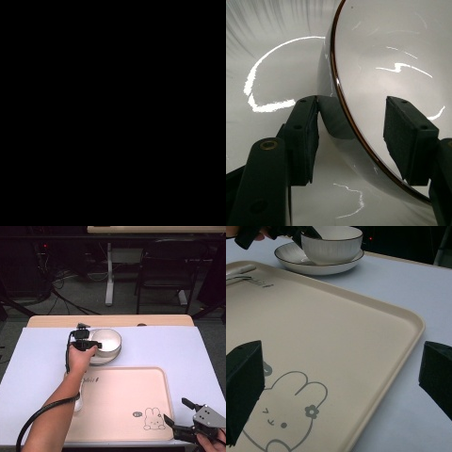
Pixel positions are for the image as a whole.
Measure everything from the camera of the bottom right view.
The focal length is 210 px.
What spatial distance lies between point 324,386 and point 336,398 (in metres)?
0.017

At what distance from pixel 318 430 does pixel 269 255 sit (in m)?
0.459

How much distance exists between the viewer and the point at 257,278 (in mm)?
368

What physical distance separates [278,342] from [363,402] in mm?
117

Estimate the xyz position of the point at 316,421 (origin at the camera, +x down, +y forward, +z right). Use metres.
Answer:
(0.064, 0.157, -0.017)

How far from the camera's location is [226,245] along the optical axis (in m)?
0.547

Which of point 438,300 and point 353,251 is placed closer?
point 438,300

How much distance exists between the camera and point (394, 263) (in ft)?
1.520

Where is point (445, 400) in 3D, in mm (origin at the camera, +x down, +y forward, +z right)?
(26, 90, 45)

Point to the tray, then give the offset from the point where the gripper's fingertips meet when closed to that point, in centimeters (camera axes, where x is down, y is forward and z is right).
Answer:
[323,334], offset (-1.1, 13.2, -2.0)

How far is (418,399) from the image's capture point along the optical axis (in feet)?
0.598

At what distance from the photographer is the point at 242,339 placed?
0.231m

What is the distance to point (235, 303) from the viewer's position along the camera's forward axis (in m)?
0.294

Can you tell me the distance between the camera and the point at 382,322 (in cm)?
27.0

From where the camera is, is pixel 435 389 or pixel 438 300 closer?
pixel 435 389

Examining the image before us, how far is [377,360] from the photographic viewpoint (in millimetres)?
216

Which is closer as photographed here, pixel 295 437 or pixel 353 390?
pixel 295 437

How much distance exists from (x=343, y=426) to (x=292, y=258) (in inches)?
15.56
